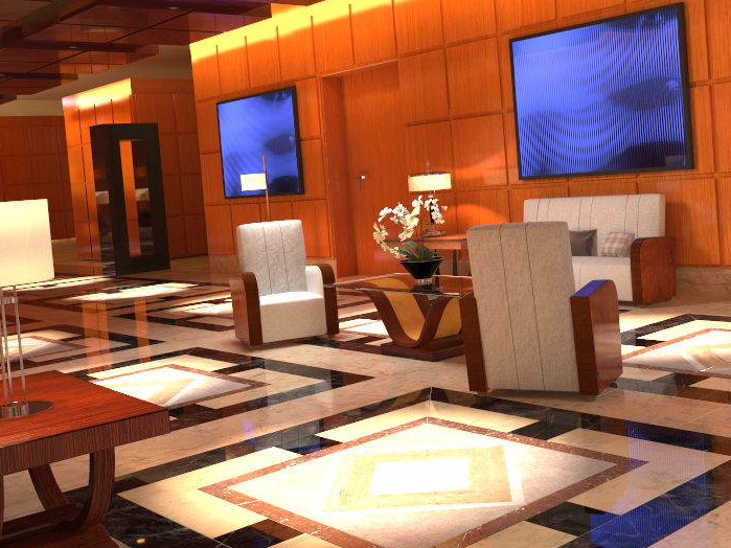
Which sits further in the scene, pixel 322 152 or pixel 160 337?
pixel 322 152

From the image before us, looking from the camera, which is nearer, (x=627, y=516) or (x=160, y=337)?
(x=627, y=516)

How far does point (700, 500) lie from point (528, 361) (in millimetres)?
1681

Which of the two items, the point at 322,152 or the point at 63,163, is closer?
the point at 322,152

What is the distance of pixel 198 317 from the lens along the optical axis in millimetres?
9514

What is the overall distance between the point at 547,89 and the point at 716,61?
1814 mm

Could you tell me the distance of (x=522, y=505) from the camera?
348cm

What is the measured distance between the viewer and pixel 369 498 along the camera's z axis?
3717 mm

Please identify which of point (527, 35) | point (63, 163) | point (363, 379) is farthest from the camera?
point (63, 163)

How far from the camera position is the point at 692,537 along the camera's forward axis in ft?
10.0

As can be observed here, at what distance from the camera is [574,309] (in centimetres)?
476

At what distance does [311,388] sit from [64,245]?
74.2 feet

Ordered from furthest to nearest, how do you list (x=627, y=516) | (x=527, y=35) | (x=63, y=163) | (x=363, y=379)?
(x=63, y=163)
(x=527, y=35)
(x=363, y=379)
(x=627, y=516)

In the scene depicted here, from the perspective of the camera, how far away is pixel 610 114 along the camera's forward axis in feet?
27.8

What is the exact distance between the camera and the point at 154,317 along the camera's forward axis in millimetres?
9804

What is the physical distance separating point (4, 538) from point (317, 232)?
29.9 ft

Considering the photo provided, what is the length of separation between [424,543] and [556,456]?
102cm

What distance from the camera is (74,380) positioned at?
12.6ft

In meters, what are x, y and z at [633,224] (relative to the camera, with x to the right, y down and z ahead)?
(2.39, -0.44, 8.15)

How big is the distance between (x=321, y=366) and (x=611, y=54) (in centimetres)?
419

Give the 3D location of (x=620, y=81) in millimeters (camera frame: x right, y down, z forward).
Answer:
(2350, -1776, 8347)

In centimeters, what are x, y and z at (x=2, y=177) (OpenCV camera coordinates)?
(-984, -265, 2561)

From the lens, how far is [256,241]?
769 centimetres
